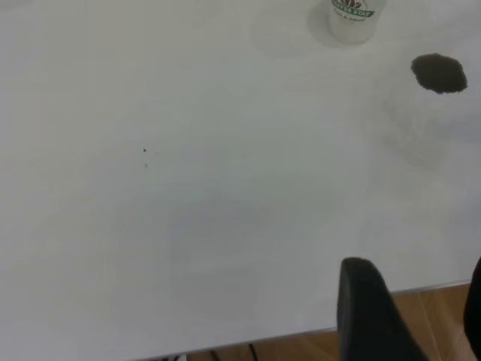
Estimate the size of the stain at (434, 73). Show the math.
Actual span ≈ 6.1 cm
Edges: (415, 75), (463, 71)
Span in the image = √((463 - 415)² + (75 - 71)²) = 48 px
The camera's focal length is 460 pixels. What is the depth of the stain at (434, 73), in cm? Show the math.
Distance = focal length × actual span / span in the image = 460 × 6.1 / 48 = 58.5 cm
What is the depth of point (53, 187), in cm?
53.4
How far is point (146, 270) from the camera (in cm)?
48.7
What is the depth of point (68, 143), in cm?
56.1
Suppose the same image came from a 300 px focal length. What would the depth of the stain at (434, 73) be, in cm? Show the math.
Distance = focal length × actual span / span in the image = 300 × 6.1 / 48 = 38.1 cm
